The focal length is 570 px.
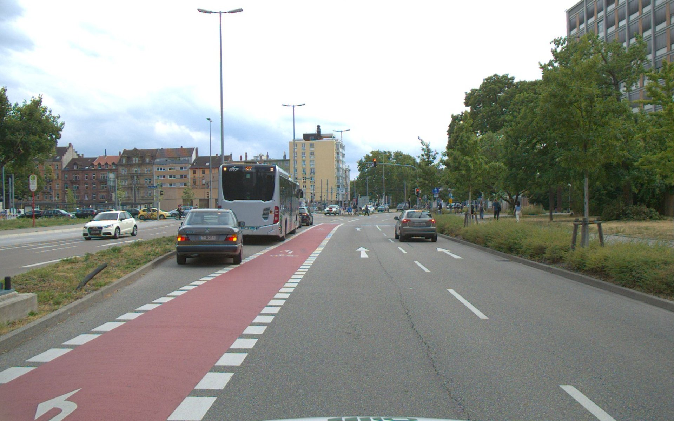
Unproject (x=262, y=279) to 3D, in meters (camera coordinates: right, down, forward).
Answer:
(-1.70, 1.47, 12.04)

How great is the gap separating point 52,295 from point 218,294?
259 cm

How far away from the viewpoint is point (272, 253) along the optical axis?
1900cm

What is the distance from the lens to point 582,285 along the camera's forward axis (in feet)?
37.4

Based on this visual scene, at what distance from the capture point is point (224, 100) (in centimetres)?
3306

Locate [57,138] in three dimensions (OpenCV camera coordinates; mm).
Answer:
(-23288, -5367, 46266)

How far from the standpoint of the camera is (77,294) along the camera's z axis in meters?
9.02

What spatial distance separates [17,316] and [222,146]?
26.2 meters

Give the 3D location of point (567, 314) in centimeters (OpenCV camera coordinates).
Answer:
(328, 150, 829)

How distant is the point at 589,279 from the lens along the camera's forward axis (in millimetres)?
11819

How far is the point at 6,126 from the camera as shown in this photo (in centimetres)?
4326

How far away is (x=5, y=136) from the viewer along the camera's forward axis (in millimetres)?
43427

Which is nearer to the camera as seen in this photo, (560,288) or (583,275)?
(560,288)

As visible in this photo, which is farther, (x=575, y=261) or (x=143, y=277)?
(x=575, y=261)

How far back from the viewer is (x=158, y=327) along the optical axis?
7208 millimetres

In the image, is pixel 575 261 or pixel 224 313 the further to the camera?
pixel 575 261

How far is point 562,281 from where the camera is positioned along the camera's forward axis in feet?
39.7

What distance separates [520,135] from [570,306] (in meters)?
30.7

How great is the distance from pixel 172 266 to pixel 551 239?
10533mm

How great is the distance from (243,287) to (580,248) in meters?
7.77

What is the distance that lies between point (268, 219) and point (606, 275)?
14.1 m

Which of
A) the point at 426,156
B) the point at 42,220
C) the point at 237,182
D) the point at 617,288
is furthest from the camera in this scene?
the point at 42,220

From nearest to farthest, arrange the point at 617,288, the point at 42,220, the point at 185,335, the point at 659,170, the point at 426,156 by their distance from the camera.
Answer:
the point at 185,335, the point at 617,288, the point at 659,170, the point at 426,156, the point at 42,220
